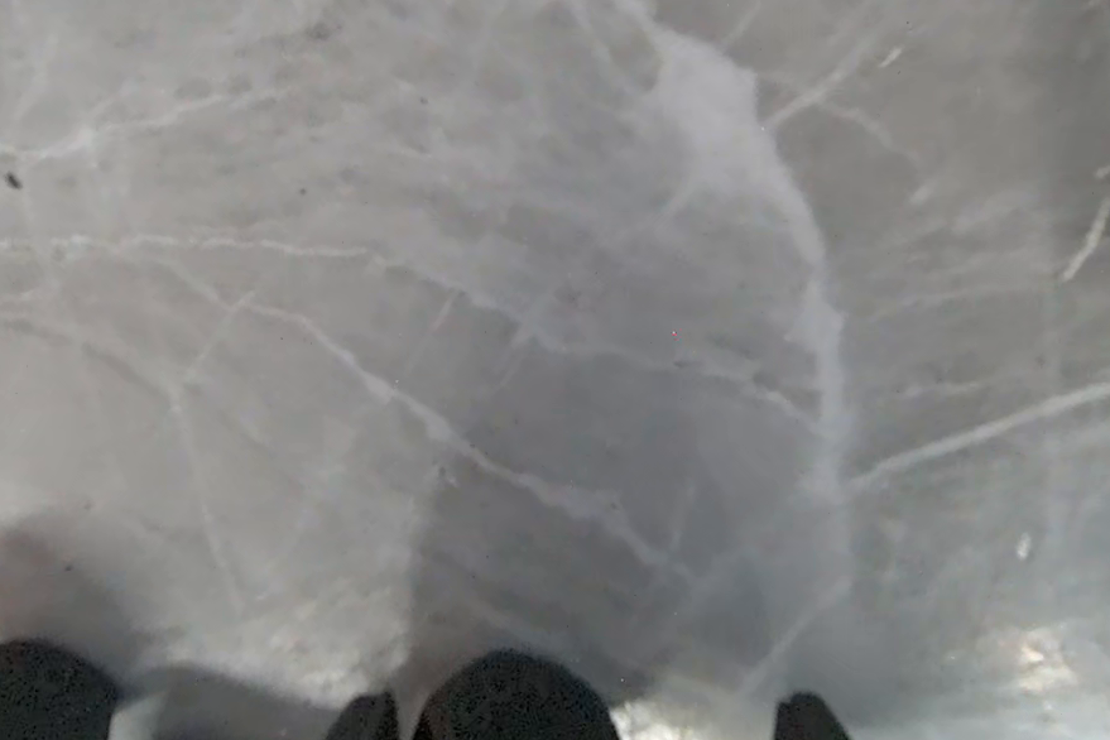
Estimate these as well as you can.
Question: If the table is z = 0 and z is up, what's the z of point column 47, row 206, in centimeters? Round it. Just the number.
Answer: 0

